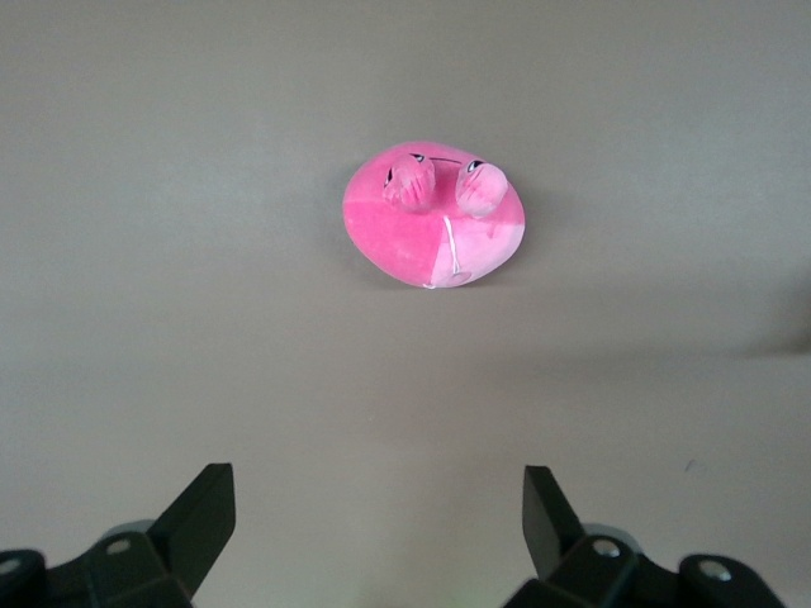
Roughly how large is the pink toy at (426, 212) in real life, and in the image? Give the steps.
Actual size: about 17.9 cm
Opposite edges: (353, 176), (511, 254)
Size in pixels = sqrt((511 - 353)^2 + (254 - 176)^2) = 176 px
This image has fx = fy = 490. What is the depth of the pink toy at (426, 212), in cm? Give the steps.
Distance from the camera = focal length * actual size / size in pixels = 490 * 17.9 / 176 = 49.8 cm
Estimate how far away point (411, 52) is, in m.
0.563
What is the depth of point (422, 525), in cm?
65.6
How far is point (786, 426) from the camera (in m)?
0.607
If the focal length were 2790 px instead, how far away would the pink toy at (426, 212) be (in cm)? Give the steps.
Distance from the camera = focal length * actual size / size in pixels = 2790 * 17.9 / 176 = 283.8 cm
